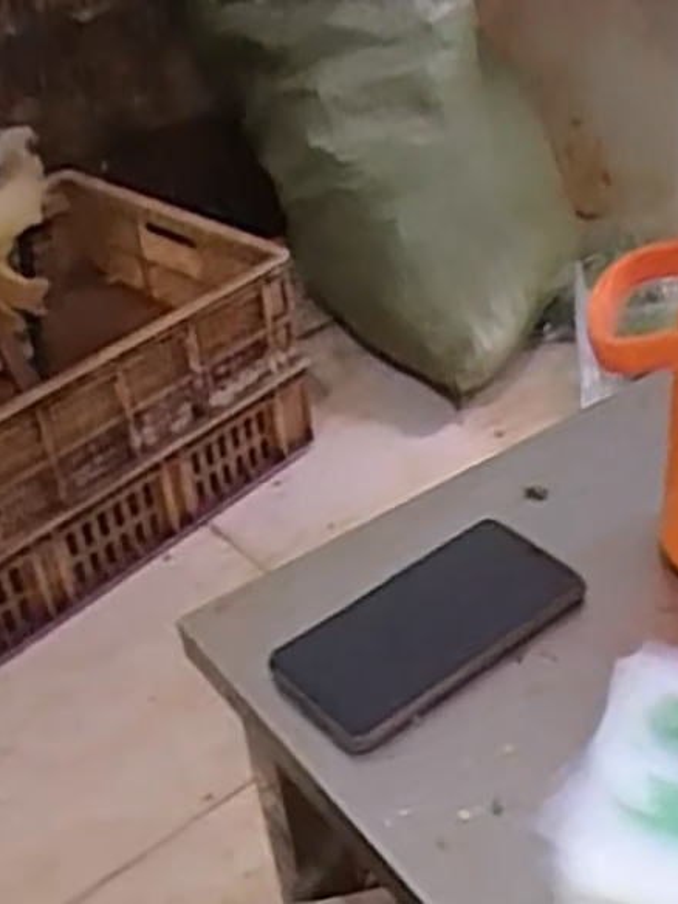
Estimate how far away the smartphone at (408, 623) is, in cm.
61.0
